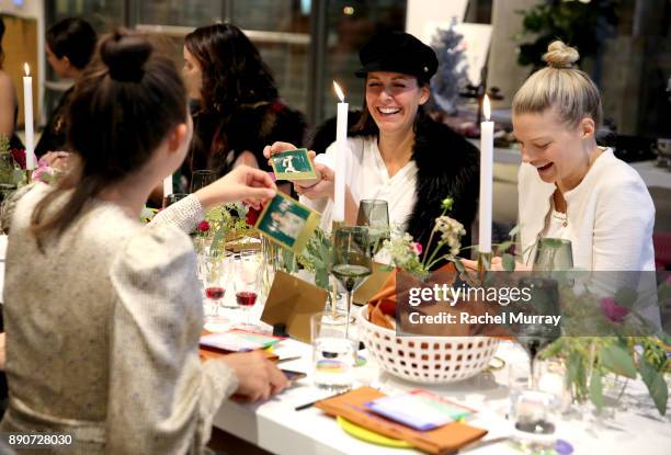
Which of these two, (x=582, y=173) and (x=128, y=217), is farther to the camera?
(x=582, y=173)

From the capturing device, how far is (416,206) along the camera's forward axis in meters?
3.00

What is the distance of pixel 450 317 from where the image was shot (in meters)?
1.68

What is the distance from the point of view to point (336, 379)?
1662 millimetres

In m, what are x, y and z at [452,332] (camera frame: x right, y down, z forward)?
(0.22, 0.20, 1.65)

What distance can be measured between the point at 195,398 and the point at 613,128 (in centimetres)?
299

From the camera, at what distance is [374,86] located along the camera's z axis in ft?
9.76

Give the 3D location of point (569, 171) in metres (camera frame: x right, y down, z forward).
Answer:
(0.66, -0.16, 2.48)

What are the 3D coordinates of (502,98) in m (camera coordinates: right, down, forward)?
(1.01, -0.78, 5.28)

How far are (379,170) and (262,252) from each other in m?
0.97

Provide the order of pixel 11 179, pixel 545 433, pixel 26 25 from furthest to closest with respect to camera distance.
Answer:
pixel 26 25
pixel 11 179
pixel 545 433

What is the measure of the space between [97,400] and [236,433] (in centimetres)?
28

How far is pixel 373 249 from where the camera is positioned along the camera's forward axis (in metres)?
1.98

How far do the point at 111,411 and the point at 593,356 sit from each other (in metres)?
0.82

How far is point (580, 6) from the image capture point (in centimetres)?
570

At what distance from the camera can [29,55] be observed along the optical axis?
26.1 ft

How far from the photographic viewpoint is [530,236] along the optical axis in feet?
8.75

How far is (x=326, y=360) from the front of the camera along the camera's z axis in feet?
5.53

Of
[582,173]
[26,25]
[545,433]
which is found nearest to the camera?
[545,433]

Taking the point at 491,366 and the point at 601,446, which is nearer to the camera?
the point at 601,446

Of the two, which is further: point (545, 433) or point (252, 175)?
point (252, 175)

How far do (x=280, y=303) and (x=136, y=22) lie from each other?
6.90 meters

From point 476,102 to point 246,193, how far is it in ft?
11.2
